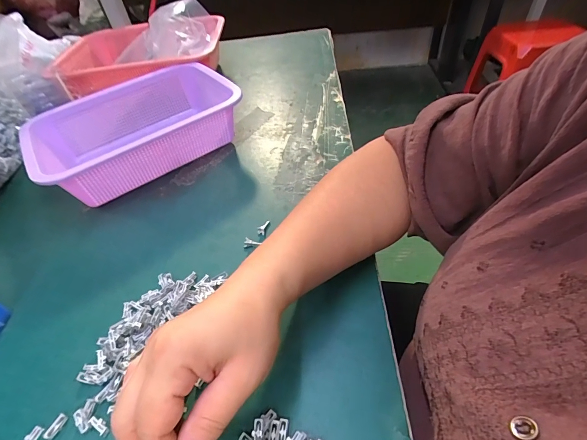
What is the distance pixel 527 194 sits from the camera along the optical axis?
0.632 feet

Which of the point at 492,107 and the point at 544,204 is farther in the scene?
the point at 492,107

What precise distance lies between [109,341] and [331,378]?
0.186 meters

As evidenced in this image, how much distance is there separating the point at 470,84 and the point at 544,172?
1.960 metres

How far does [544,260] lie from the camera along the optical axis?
18.3cm

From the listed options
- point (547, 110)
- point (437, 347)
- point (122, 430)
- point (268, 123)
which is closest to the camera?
point (122, 430)

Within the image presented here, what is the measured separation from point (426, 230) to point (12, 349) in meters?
0.387

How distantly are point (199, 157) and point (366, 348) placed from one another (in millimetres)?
334

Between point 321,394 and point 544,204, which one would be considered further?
point 321,394

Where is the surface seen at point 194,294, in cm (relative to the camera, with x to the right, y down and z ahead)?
(-9.0, 6.8, 29.2)

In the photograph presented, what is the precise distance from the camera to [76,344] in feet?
0.953

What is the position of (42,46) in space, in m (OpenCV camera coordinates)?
(-0.463, -0.320, 0.596)

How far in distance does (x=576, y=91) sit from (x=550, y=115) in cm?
1.6

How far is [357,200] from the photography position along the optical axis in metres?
0.268

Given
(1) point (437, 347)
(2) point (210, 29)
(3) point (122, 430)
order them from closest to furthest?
(3) point (122, 430)
(1) point (437, 347)
(2) point (210, 29)

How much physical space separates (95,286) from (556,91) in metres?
0.408

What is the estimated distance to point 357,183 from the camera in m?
0.281

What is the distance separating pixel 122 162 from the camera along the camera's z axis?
1.233 ft

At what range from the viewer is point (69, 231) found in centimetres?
38.7

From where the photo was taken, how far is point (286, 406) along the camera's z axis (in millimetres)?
230

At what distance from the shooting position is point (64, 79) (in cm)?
50.6

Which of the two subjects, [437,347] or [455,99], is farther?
[455,99]

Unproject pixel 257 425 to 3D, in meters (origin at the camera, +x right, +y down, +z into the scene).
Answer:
(-0.024, 0.139, 0.216)
